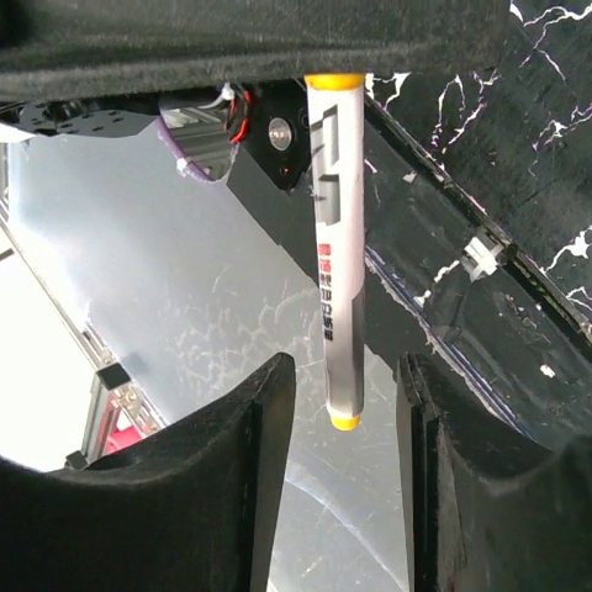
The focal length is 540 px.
Operator: What's the remaining forward stroke to the pen at x=336, y=89?
Robot: About 10 mm
